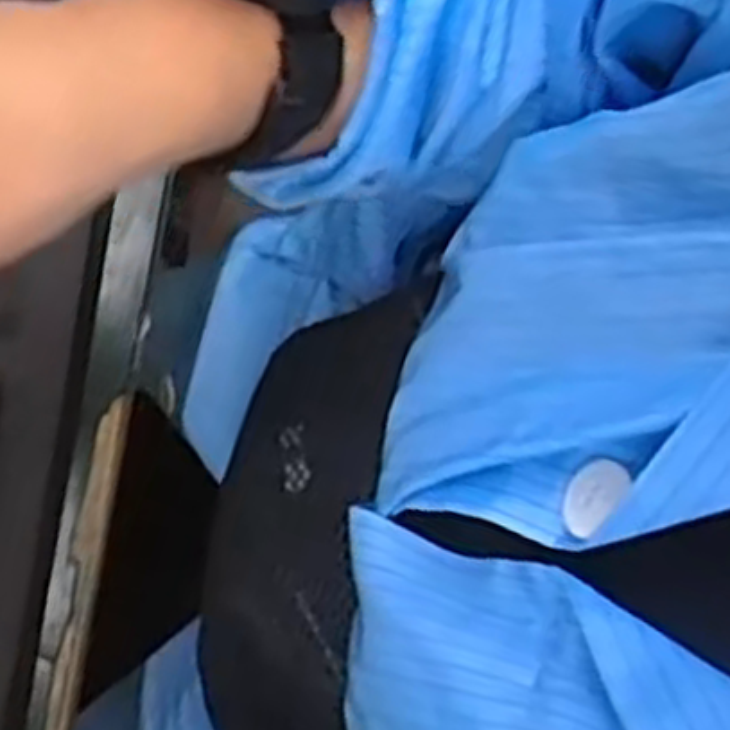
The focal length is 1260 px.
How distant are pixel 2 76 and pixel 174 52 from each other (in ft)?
0.158

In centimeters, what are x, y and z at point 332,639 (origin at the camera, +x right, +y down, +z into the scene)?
(-1.1, 8.7, 42.1)

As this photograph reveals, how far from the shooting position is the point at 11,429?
1.403 feet

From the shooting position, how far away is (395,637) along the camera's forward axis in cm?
32.9

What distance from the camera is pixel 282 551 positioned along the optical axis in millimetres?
430

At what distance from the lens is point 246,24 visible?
1.029ft

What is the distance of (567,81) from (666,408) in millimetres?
130

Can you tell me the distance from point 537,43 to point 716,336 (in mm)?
120

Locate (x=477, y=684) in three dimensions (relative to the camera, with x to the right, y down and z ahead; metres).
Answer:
(0.025, 0.072, 0.303)

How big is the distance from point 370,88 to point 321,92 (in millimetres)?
13

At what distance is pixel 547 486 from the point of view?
0.315 m

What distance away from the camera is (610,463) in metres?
0.302

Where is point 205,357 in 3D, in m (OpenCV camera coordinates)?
(-0.077, -0.004, 0.603)

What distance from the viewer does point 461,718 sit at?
0.303 m

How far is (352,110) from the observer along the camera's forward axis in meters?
0.343

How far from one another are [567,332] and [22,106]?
142mm

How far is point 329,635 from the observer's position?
421mm

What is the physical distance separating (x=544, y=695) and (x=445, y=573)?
52 mm
